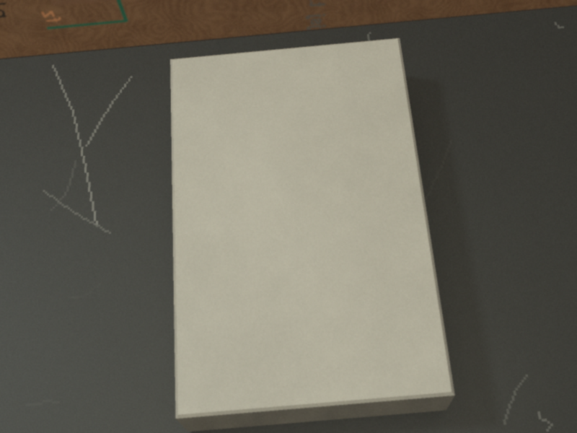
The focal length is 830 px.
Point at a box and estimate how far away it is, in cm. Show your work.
Pixel: (301, 240)
Edges: (285, 48), (316, 420)
Apparent size = sqrt((316 - 285)^2 + (420 - 48)^2) = 373 px
Physical size: about 11.5 cm
Depth = focal length * physical size / apparent size = 830 * 11.5 / 373 = 25.6 cm
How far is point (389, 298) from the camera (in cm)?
22.8
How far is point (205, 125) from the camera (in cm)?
25.4
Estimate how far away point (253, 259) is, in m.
0.23
